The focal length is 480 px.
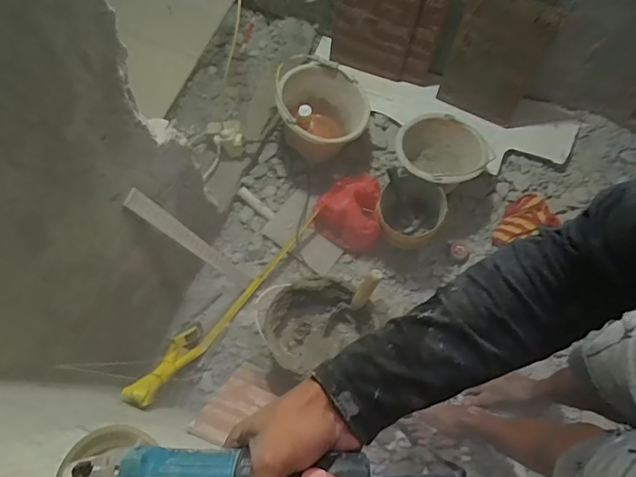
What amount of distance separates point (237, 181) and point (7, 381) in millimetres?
843

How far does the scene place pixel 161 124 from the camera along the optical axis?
92.9cm

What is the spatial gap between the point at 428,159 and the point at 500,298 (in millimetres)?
1081

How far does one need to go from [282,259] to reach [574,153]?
92.1 cm

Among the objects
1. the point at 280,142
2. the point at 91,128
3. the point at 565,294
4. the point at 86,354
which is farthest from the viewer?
the point at 280,142

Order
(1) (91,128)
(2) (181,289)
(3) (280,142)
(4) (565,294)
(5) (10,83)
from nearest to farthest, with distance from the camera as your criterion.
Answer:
(4) (565,294)
(5) (10,83)
(1) (91,128)
(2) (181,289)
(3) (280,142)

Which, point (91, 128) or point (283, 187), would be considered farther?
point (283, 187)

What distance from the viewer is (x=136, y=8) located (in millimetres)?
1396

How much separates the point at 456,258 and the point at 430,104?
0.500 meters

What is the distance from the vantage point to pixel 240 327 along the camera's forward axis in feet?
4.363

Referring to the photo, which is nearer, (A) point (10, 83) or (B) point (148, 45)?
(A) point (10, 83)

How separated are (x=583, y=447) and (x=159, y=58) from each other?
144.3cm

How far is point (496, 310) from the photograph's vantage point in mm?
377

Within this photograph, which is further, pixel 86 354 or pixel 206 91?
pixel 206 91

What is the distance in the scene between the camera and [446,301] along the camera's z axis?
390mm

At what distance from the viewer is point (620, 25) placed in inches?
45.58

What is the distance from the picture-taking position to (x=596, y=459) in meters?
0.679

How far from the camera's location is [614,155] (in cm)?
144.3

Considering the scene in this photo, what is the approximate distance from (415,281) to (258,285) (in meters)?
0.451

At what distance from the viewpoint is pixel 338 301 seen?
121.6 centimetres

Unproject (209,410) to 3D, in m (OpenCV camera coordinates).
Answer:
(-0.237, 0.377, 1.057)

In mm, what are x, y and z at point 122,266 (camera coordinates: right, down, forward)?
(-391, 56, 965)

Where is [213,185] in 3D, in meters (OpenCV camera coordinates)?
(-0.301, -0.152, 1.392)
